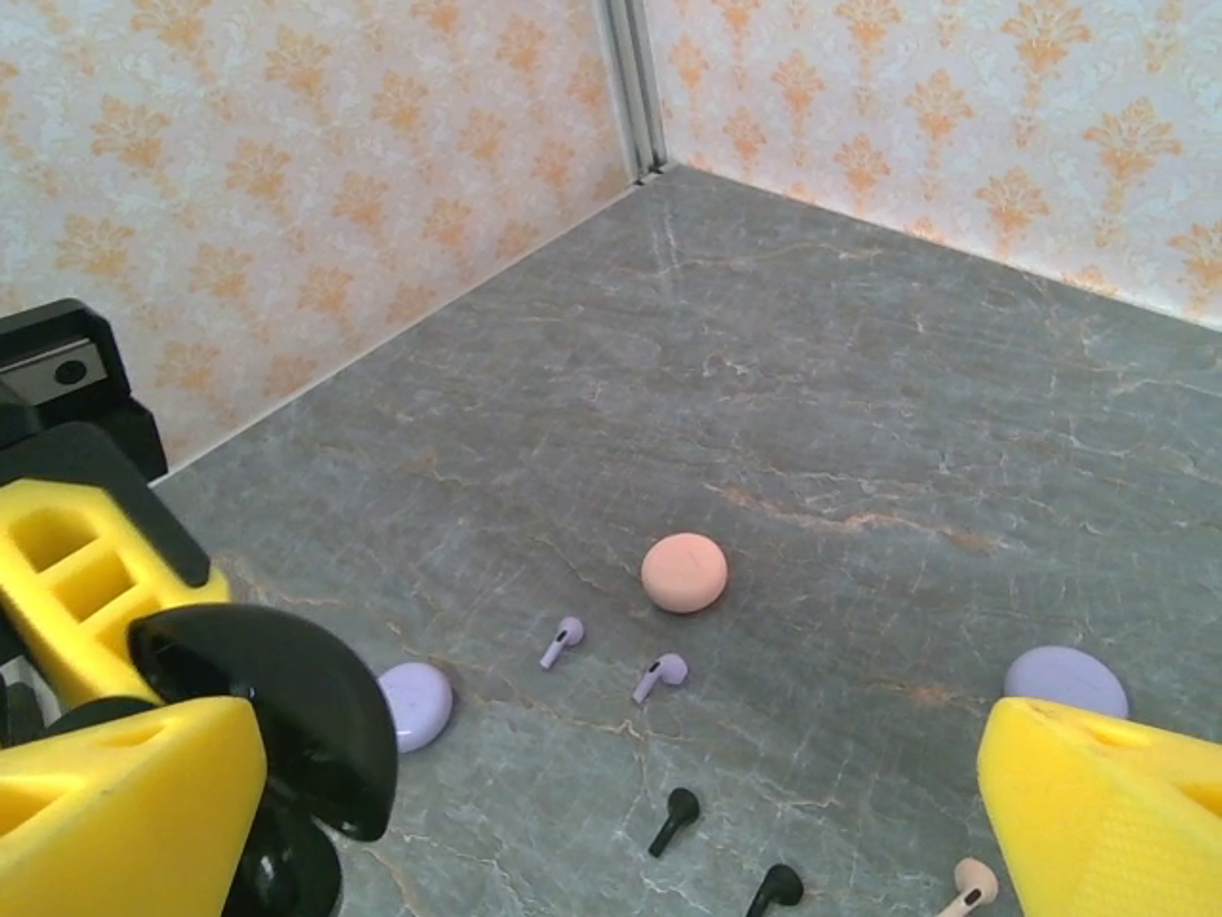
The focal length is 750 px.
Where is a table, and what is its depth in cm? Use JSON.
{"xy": [802, 344], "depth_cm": 57.1}
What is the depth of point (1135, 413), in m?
0.461
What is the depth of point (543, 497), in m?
0.515
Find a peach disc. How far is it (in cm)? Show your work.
Pixel: (686, 570)
Endpoints: (640, 574), (728, 574)
Size in the image = 728 - 640 = 88 px
Real size ≈ 5.0 cm
Depth = focal length * real size / size in the image = 750 * 5.0 / 88 = 42.6 cm
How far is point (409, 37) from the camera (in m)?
0.670
